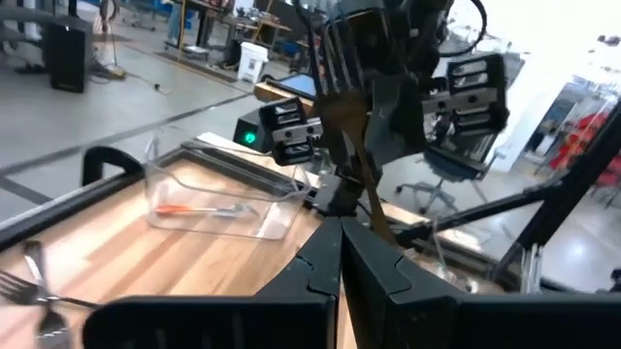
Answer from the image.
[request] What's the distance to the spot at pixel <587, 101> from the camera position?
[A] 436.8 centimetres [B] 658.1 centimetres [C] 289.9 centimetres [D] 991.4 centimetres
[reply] A
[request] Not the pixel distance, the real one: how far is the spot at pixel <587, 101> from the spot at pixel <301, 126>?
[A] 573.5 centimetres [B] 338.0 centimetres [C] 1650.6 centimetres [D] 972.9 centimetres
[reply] A
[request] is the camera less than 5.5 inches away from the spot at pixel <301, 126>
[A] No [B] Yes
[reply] A
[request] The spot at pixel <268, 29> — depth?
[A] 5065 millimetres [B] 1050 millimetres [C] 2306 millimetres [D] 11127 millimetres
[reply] A
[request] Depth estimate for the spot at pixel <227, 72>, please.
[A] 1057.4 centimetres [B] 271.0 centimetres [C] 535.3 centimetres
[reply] C
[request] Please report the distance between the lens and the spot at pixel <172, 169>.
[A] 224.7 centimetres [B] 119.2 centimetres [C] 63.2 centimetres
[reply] C
